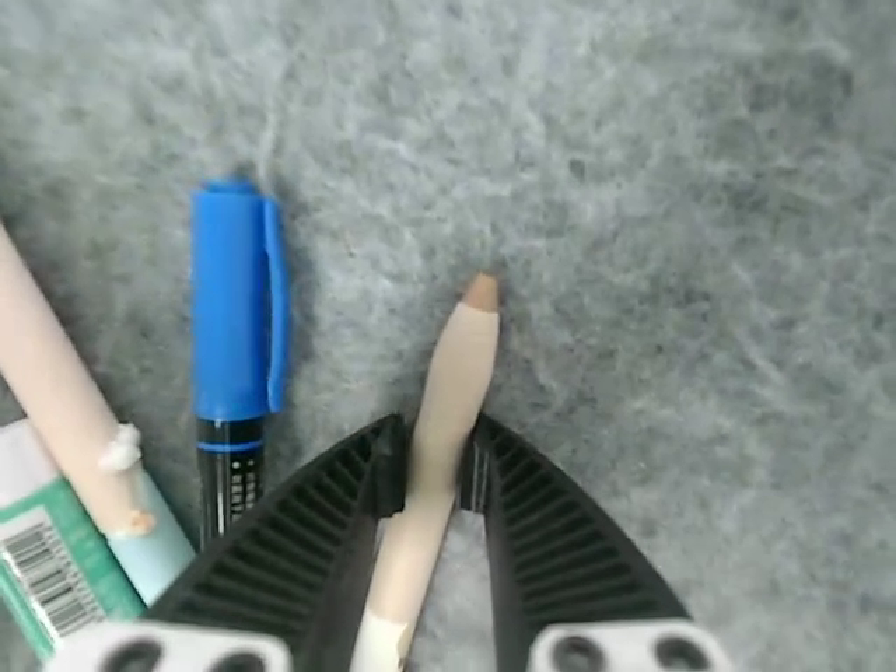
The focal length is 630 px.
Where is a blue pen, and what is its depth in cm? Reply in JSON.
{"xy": [241, 280], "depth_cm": 11.3}
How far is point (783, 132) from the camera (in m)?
0.11
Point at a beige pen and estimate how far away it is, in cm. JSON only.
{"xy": [94, 451], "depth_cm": 11.7}
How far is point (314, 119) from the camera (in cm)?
11.5
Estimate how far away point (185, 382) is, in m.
0.13
